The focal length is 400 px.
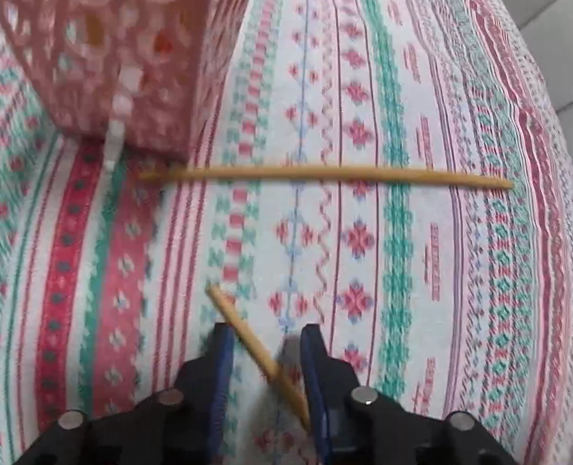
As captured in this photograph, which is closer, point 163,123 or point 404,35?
point 163,123

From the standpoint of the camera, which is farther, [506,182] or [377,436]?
[506,182]

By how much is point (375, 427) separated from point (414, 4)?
34.8cm

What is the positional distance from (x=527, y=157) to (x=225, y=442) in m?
0.313

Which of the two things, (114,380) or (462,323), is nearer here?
(114,380)

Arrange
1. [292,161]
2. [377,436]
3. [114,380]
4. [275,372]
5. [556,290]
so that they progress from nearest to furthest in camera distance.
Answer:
[377,436] < [114,380] < [275,372] < [292,161] < [556,290]

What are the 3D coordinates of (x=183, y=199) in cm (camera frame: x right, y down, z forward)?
(-4.7, -1.5, 15.6)

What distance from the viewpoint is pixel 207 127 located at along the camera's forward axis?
16.9cm

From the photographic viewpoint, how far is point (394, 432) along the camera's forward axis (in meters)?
0.061

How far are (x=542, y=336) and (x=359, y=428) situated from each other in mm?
239

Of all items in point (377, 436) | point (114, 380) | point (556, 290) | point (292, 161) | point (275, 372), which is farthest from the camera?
point (556, 290)

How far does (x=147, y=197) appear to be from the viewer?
151 millimetres

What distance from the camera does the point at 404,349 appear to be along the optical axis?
0.171 m

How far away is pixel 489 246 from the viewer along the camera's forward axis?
0.209m

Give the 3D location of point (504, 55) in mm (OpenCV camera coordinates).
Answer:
(246, -204, 301)

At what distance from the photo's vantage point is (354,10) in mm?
233

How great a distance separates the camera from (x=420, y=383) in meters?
0.170

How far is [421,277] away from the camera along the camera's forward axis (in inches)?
7.28

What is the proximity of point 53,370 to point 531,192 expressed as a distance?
34.4 cm

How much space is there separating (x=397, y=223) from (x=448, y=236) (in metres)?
0.039

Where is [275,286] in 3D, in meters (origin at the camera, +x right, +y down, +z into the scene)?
(-0.005, 0.024, 0.159)

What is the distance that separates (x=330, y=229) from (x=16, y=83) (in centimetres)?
19.6

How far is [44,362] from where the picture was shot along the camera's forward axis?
11.7cm
